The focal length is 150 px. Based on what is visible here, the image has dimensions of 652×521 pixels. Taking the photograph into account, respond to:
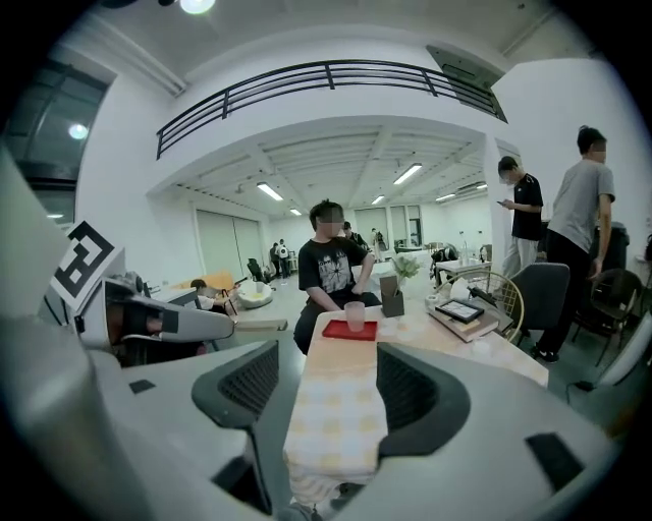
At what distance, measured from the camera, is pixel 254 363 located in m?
0.066

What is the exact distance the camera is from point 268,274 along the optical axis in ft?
13.613

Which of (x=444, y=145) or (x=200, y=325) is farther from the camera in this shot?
(x=444, y=145)

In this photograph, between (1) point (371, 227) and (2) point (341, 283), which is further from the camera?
(1) point (371, 227)

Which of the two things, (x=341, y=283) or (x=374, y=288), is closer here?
(x=341, y=283)

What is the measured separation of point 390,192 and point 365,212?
3.837 feet

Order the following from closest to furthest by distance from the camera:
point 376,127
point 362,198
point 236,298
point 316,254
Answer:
point 316,254
point 376,127
point 236,298
point 362,198

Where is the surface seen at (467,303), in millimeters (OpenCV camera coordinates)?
(539, 146, 458)

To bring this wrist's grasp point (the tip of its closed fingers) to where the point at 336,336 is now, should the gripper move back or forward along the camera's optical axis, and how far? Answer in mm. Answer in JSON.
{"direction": "forward", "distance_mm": 411}

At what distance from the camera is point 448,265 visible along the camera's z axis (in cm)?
174.3

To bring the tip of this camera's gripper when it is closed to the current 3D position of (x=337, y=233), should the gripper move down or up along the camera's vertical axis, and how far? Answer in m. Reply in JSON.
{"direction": "up", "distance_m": 0.283}

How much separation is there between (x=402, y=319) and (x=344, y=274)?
57.4 centimetres

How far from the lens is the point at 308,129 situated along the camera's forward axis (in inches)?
57.55

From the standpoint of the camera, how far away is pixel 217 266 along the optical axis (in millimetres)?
3310

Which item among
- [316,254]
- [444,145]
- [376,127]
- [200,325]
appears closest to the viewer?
[200,325]

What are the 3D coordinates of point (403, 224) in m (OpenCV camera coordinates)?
(2.529, -1.349, 4.614)

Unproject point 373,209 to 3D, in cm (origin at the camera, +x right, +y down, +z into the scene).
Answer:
(151.8, -183.1, 468.2)

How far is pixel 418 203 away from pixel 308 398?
18.842 ft

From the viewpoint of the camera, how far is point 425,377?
0.158 ft

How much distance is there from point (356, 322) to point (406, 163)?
152.60 inches

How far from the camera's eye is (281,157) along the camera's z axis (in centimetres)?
225.4

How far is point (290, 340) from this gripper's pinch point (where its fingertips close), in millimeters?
1721

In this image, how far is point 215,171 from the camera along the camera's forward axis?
207.4 centimetres

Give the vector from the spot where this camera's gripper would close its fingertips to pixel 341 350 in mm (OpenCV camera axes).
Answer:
(56, 216, 343)

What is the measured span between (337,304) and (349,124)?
207.1 centimetres

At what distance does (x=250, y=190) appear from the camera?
3233 millimetres

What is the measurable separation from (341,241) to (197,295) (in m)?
1.387
